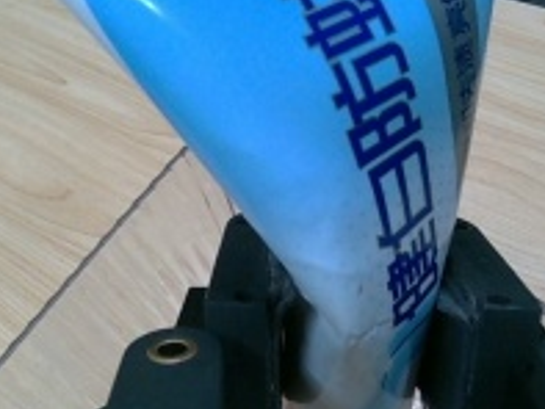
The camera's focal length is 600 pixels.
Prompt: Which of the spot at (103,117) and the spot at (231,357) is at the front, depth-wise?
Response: the spot at (231,357)

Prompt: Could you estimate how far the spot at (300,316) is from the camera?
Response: 7.9 cm

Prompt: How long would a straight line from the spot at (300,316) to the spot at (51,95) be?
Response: 32.8 cm

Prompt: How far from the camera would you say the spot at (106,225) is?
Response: 29.6 cm

